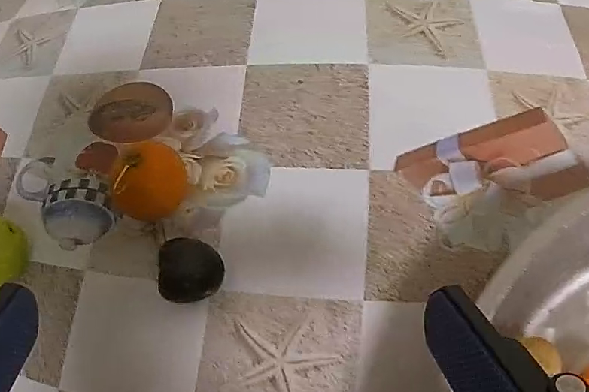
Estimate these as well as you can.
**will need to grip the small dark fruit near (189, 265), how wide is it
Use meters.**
Approx. 0.027 m.

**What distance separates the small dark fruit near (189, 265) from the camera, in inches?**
Approx. 7.3 in.

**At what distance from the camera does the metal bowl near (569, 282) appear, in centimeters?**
Approx. 15.3 cm.

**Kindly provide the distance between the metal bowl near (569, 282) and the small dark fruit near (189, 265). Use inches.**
Approx. 6.6 in.

